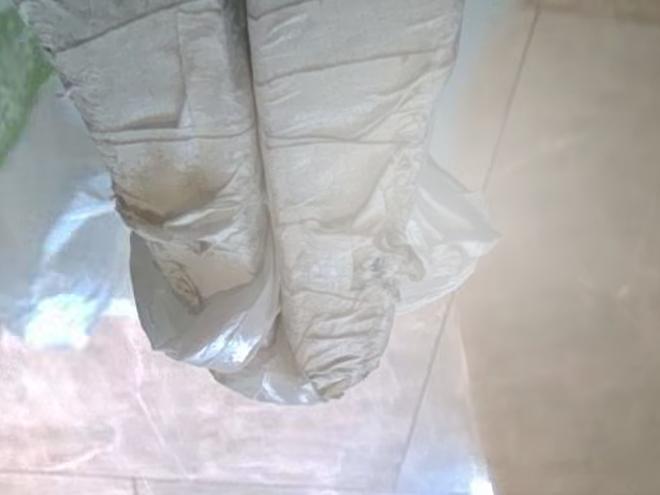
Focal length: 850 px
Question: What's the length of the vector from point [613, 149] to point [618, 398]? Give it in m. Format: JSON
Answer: {"value_m": 0.44}

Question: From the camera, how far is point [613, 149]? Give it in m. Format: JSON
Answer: {"value_m": 0.94}

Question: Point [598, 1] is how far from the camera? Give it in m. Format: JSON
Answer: {"value_m": 0.83}

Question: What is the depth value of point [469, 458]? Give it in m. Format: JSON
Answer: {"value_m": 1.31}

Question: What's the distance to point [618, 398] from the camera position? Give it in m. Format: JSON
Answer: {"value_m": 1.22}

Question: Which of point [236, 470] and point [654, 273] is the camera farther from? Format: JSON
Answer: {"value": "point [236, 470]"}

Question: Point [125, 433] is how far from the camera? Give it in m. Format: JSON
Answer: {"value_m": 1.26}

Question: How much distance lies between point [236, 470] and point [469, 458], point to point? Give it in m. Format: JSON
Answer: {"value_m": 0.37}

